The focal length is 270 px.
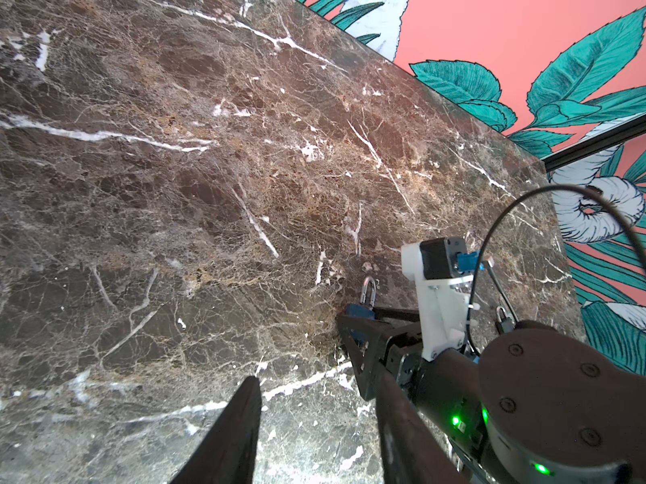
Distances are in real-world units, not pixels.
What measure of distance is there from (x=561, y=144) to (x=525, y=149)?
8.3 cm

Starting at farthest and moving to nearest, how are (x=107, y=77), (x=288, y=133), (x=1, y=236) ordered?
1. (x=288, y=133)
2. (x=107, y=77)
3. (x=1, y=236)

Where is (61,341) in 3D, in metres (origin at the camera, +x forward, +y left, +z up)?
(0.195, 0.192, -0.068)

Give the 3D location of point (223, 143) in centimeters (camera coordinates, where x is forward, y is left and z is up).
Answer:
(29.5, 11.1, 10.3)

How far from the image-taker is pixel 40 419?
182mm

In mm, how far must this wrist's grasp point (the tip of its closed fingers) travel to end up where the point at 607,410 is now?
127

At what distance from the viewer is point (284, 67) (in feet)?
1.202

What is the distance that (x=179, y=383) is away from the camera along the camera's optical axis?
22.6cm

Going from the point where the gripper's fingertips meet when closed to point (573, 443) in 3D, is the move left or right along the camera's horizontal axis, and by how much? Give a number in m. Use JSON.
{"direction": "right", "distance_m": 0.108}

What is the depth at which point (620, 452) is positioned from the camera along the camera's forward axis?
0.112m

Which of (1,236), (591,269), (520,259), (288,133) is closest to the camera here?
(1,236)

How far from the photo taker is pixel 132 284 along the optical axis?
8.85 inches

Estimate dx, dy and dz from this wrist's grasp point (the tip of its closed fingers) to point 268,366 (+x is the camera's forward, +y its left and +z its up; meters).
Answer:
(0.171, 0.050, -0.064)

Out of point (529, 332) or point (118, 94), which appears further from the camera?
point (118, 94)

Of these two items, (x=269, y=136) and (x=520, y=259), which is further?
(x=520, y=259)

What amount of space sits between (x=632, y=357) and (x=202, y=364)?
0.869 m

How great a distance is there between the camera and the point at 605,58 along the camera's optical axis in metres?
0.531

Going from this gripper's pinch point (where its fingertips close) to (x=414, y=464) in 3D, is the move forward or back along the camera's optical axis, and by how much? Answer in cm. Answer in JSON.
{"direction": "back", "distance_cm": 3.3}

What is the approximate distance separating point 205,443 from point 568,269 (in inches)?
33.49

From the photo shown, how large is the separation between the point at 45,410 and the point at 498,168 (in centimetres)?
76.9

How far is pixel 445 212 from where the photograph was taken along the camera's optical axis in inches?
18.66

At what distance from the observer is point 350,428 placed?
29.4 centimetres

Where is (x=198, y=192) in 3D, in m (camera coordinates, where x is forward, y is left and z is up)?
(0.269, 0.126, 0.047)

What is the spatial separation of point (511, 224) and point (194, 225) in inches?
24.00

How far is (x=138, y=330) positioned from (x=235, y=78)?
27.7 cm

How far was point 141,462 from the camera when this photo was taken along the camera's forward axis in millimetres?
204

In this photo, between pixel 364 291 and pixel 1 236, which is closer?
pixel 1 236
